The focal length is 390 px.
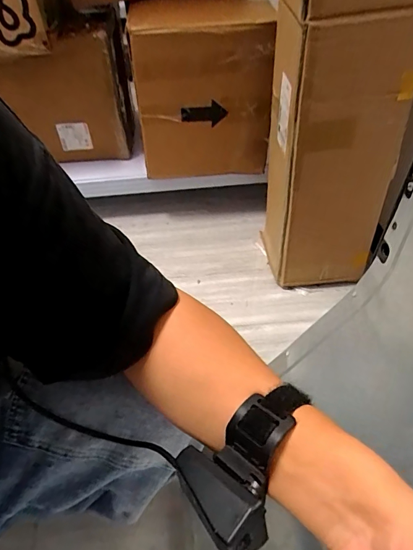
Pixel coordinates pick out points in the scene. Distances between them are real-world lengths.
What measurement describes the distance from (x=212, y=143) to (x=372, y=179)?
1.320 ft

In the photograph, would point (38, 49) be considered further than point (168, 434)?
Yes

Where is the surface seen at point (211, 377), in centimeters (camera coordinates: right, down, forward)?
(0.3, 7.1, 26.8)

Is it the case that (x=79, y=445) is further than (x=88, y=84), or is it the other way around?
(x=88, y=84)

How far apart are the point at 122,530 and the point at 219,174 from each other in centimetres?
81.4

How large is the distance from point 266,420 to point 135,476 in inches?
8.42

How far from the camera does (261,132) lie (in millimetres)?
966

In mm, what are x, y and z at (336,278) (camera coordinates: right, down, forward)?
(307, 10, 937)

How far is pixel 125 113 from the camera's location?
3.692ft

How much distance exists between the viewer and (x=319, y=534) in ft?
0.701

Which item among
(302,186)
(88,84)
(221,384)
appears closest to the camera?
(221,384)

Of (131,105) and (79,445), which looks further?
(131,105)

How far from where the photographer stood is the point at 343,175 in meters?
0.755

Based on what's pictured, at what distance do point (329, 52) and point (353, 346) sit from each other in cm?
47.8

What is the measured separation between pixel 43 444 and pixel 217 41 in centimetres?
79.9

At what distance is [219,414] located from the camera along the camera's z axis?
0.855ft

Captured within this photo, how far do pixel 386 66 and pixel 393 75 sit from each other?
2.2 centimetres

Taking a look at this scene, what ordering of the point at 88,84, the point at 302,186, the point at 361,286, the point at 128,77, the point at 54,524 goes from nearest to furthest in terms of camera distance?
the point at 361,286 < the point at 54,524 < the point at 302,186 < the point at 88,84 < the point at 128,77

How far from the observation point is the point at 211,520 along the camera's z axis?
0.219 meters

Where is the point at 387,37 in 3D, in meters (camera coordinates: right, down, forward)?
(0.260, -0.340, 0.581)

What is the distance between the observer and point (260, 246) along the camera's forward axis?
41.02 inches

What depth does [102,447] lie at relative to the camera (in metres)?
0.360

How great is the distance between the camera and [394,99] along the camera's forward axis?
25.91 inches
